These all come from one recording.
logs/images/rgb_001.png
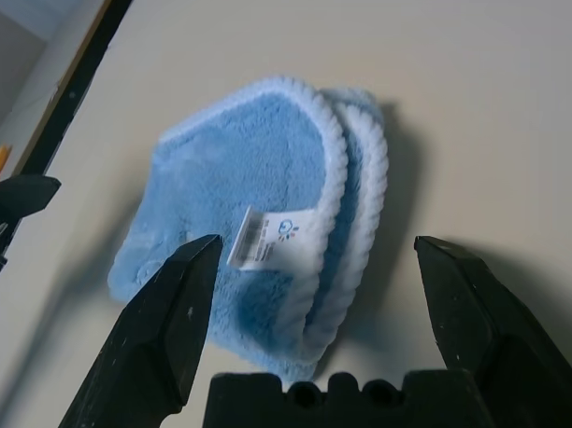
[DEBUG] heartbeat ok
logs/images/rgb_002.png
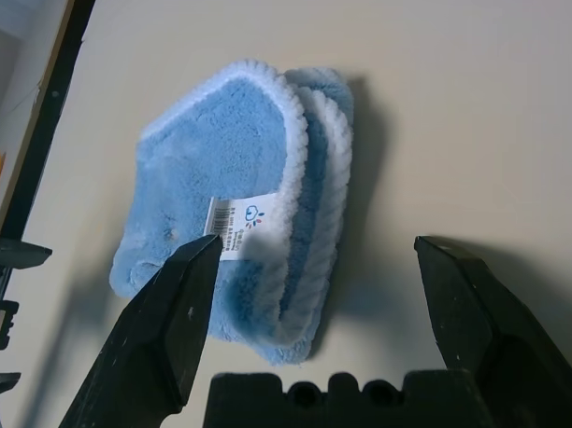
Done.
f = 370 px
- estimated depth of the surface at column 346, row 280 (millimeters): 142
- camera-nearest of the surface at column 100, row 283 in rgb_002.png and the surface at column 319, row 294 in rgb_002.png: surface at column 319, row 294 in rgb_002.png
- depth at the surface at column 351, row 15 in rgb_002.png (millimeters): 179
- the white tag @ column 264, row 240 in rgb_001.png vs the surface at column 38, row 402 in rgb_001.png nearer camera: white tag @ column 264, row 240 in rgb_001.png
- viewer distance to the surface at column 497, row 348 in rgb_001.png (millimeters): 78
